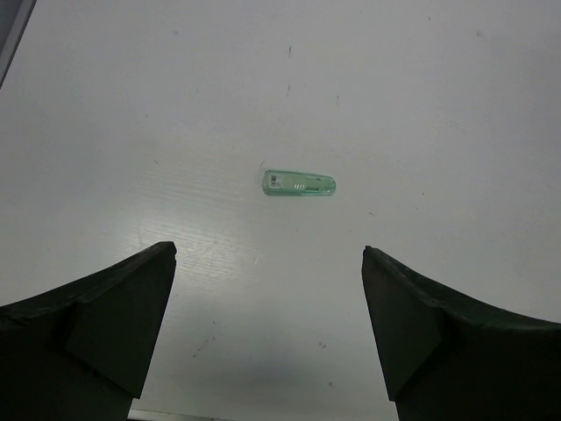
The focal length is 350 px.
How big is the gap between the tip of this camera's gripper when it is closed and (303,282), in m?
0.239

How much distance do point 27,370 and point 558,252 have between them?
567 mm

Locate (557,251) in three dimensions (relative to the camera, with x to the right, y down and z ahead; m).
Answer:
(0.367, 0.050, 0.450)

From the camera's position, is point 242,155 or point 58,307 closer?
point 58,307

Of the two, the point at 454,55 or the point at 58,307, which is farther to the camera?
the point at 454,55

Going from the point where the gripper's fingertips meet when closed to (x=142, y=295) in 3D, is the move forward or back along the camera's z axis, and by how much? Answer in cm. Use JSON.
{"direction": "back", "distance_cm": 3.4}

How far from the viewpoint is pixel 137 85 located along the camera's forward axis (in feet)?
1.277

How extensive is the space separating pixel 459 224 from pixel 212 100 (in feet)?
1.114

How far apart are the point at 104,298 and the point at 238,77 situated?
1.227ft

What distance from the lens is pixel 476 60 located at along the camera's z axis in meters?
0.491

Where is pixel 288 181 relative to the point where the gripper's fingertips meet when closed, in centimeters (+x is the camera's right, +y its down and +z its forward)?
(1.5, -5.3, 23.6)

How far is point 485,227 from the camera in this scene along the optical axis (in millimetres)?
436

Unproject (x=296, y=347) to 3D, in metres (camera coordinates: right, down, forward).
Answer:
(0.017, 0.142, 0.363)

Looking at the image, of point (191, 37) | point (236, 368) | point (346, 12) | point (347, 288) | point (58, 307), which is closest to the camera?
point (58, 307)

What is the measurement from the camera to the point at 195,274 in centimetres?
35.9

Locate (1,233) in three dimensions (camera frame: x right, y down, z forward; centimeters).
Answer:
(-27.3, 2.0, 33.2)

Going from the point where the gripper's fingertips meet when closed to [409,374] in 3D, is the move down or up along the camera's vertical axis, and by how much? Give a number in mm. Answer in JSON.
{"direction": "down", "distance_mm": 28}

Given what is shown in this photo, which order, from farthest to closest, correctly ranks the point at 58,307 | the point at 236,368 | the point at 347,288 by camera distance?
1. the point at 347,288
2. the point at 236,368
3. the point at 58,307

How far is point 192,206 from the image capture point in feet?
1.223

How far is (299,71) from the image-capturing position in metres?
0.432

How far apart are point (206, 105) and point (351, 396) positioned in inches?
14.20

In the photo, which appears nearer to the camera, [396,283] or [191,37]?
[396,283]

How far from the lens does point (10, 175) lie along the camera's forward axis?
0.345 meters

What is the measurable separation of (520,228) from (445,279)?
135 mm

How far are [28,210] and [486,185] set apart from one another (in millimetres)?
537

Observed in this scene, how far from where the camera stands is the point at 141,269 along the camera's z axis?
0.377 feet

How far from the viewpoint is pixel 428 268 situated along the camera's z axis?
0.410 m
